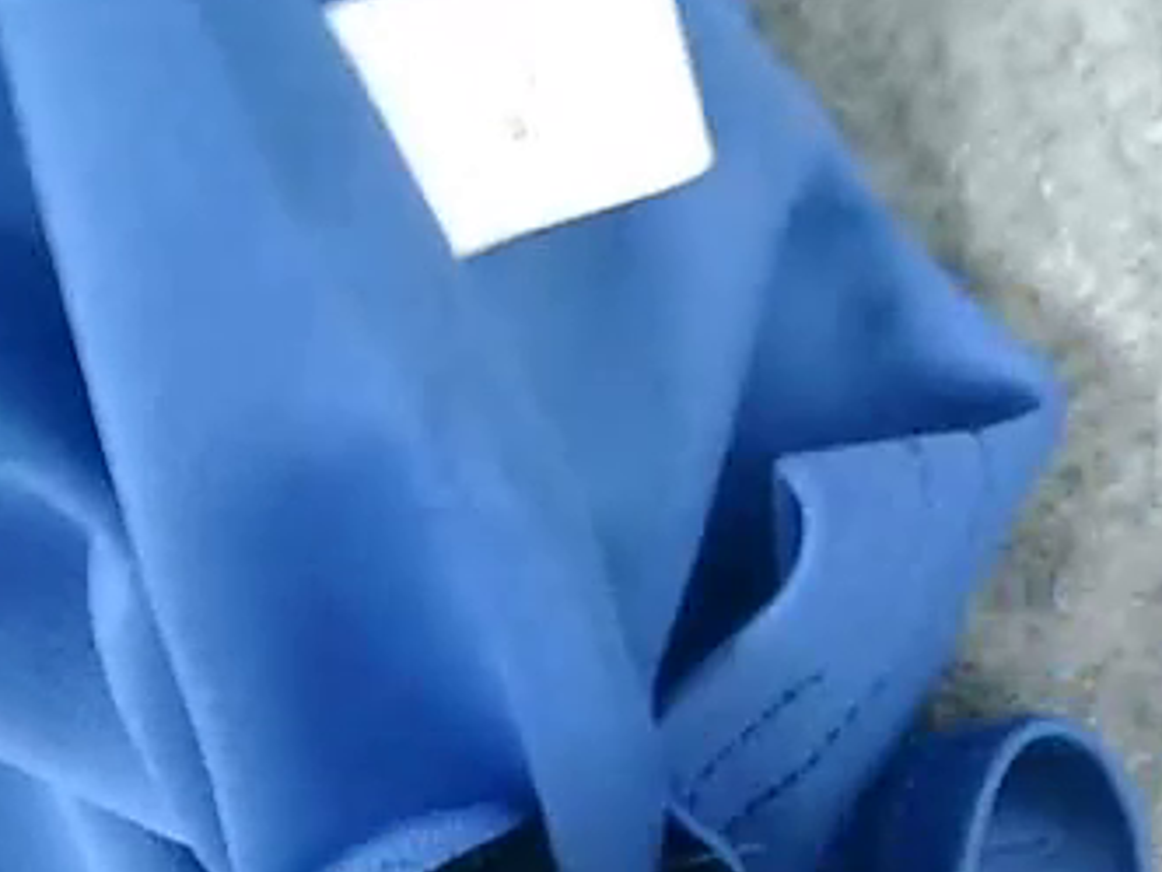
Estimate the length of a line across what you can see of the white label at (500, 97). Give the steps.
True span ≈ 2.3 cm
Edges: (393, 132), (683, 39)
Span in the image = √((683 − 393)² + (132 − 39)²) = 305 px
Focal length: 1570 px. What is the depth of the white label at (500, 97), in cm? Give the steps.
Distance = focal length × true span ÷ span in the image = 1570 × 2.3 ÷ 305 = 11.8 cm
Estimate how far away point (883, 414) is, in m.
0.129
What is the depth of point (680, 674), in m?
0.133
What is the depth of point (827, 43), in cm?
12.3
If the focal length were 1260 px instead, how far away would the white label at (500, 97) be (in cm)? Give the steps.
Distance = focal length × true span ÷ span in the image = 1260 × 2.3 ÷ 305 = 9.5 cm
